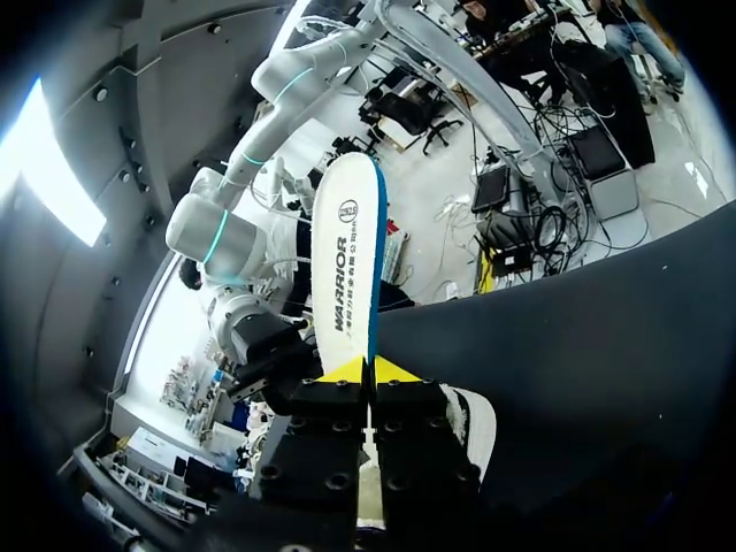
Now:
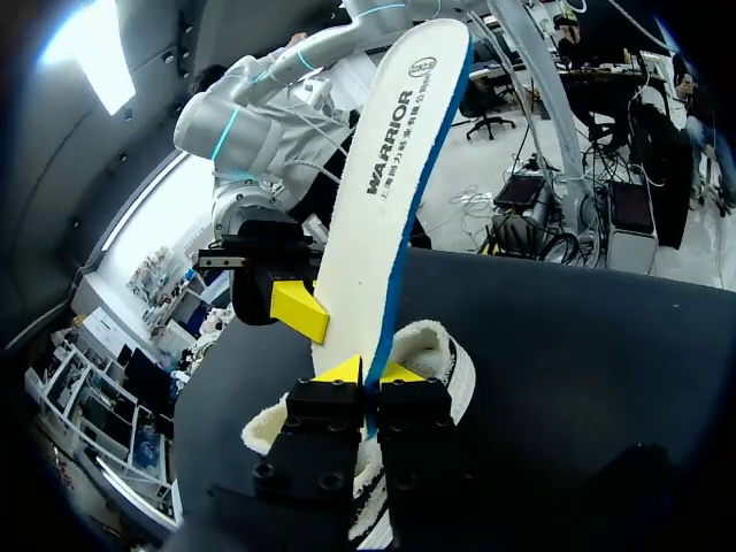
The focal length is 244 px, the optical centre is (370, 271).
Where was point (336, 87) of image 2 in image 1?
[287, 156]
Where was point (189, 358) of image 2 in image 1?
[245, 454]
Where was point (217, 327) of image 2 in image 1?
[263, 420]
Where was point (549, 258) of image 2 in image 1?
[542, 238]
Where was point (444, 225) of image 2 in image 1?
[438, 247]
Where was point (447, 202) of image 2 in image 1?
[433, 223]
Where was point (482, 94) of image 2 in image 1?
[421, 106]
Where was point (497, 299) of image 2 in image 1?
[494, 336]
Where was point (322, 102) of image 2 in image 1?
[281, 180]
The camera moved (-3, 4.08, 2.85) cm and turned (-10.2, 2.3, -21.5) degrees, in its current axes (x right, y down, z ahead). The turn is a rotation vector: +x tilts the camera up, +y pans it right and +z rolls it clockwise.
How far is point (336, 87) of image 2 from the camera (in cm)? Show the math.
Match in image 1: (287, 156)
Lens distortion: too large to triangulate
Depth by eye ≈ 404.3 cm
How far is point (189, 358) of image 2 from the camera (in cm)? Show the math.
Match in image 1: (245, 454)
Lens distortion: too large to triangulate
Depth by eye ≈ 116.8 cm
